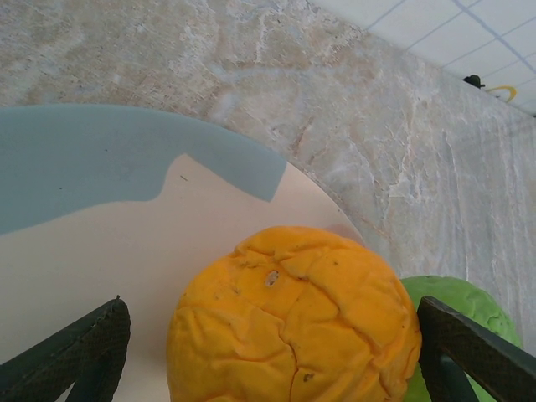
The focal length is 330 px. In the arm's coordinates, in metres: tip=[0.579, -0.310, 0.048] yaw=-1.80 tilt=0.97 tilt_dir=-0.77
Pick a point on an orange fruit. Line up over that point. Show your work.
Orange fruit: pixel (298, 317)
Spot straight below the gripper: (271, 315)
Error right in the picture ≈ -0.006 m, ignoring height (the point only appears right of the landing spot because of the viewpoint)
Error up in the picture ≈ 0.000 m
Picture right, in the arm's axes = (cos(yaw), sin(yaw)) = (cos(-1.80), sin(-1.80)) = (-0.227, -0.974)
Picture up, in the arm's axes = (-sin(yaw), cos(yaw)) = (0.974, -0.227)
Move = error right × picture right + error up × picture up = -0.006 × (-0.227, -0.974) + 0.000 × (0.974, -0.227) = (0.001, 0.006) m
Goal = tip + move = (0.579, -0.310) + (0.001, 0.006) = (0.580, -0.304) m
Distance to move = √(0.001² + 0.006²) = 0.006 m
Lined up to begin with (within 0.02 m)? 0.006 < 0.02, so yes
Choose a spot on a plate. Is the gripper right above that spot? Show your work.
Plate: pixel (123, 198)
Spot straight below the gripper: (271, 315)
Error right in the picture ≈ -0.037 m
Error up in the picture ≈ 0.037 m
Picture right, in the arm's axes = (cos(yaw), sin(yaw)) = (cos(-1.80), sin(-1.80)) = (-0.227, -0.974)
Picture up, in the arm's axes = (-sin(yaw), cos(yaw)) = (0.974, -0.227)
Move = error right × picture right + error up × picture up = -0.037 × (-0.227, -0.974) + 0.037 × (0.974, -0.227) = (0.044, 0.028) m
Goal = tip + move = (0.579, -0.310) + (0.044, 0.028) = (0.623, -0.282) m
Distance to move = √(0.044² + 0.028²) = 0.052 m
Lined up (within 0.02 m)? 0.052 ≥ 0.02, so no
